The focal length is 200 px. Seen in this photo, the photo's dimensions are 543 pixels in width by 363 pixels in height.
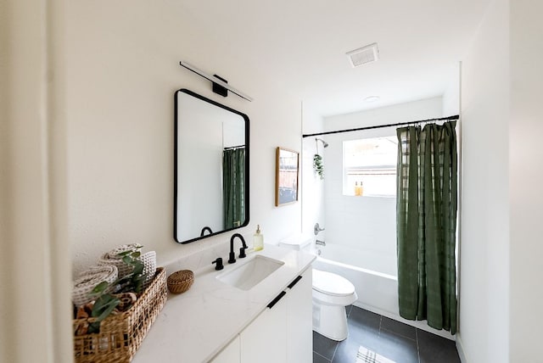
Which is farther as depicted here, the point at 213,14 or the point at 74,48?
the point at 213,14

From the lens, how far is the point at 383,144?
2.69 meters

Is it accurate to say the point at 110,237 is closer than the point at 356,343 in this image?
Yes

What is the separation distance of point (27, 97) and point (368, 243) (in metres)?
3.05

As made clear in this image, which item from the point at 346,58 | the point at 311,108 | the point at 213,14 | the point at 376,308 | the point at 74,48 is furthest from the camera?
the point at 311,108

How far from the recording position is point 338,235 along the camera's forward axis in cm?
290

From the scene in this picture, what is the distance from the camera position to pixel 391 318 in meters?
1.95

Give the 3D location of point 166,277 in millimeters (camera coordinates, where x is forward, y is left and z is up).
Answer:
(1006, 529, -487)

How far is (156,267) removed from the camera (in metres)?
0.93

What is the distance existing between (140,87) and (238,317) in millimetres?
1134

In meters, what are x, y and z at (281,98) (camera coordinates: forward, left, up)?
(2.02, -0.10, 0.84)

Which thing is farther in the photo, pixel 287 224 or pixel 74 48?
pixel 287 224

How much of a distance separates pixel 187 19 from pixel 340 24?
2.99 ft

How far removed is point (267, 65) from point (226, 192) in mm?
1103

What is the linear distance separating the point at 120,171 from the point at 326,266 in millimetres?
2100

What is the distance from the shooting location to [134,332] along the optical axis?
0.63 meters

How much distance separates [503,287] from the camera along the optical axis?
0.89m

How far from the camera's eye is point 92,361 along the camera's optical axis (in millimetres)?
564

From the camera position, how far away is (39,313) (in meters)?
0.22

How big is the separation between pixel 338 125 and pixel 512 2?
217cm

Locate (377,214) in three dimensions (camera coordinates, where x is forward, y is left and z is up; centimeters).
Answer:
(262, -139, -43)

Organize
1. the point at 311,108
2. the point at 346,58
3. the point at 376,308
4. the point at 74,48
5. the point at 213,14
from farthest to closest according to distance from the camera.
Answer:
the point at 311,108 > the point at 376,308 > the point at 346,58 > the point at 213,14 > the point at 74,48

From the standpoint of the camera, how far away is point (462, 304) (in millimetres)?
1528
